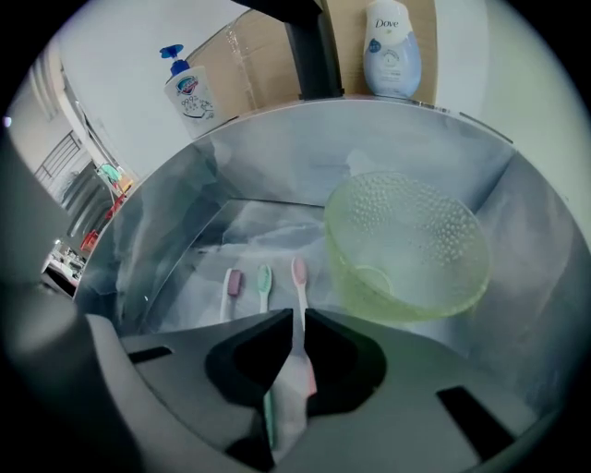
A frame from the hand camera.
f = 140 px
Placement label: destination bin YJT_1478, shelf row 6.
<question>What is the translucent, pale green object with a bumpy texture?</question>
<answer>It is a bowl.</answer>
<question>Camera-to-pink toothbrush near column 299, row 277 range? (in mm)</question>
<answer>Approximately 149 millimeters.</answer>
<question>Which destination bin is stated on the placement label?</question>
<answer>The stated destination bin is YJT_1478.</answer>
<question>Between the pink toothbrush near column 299, row 277 and the spot near column 278, row 157, what's the distance? (in mm)</question>
<answer>It's about 144 millimeters.</answer>
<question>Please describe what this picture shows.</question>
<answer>A wide-angle view from above a gripper shows toothbrushes and a pale green bowl on a grey marbled surface, with two toiletry bottles behind them.</answer>
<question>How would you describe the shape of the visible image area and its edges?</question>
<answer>Circular fisheye view with dark corners.</answer>
<question>From where the camera stands, is point column 296, row 209 or the green toothbrush near column 264, row 277 closer?</question>
<answer>Should be the green toothbrush near column 264, row 277.</answer>
